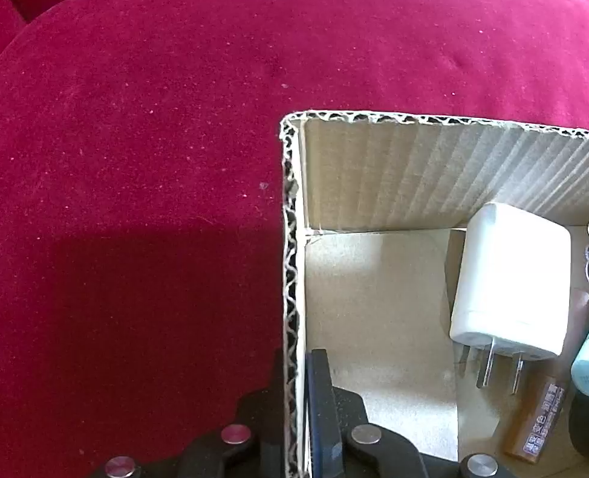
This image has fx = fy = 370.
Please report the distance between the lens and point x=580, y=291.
The depth is 5.0 inches.
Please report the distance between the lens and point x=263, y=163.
The depth is 6.6 inches.
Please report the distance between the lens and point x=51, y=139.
The depth is 7.4 inches.
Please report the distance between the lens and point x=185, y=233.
The depth is 6.1 inches.
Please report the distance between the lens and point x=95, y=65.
The depth is 8.3 inches.
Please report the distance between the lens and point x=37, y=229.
The depth is 6.4 inches.
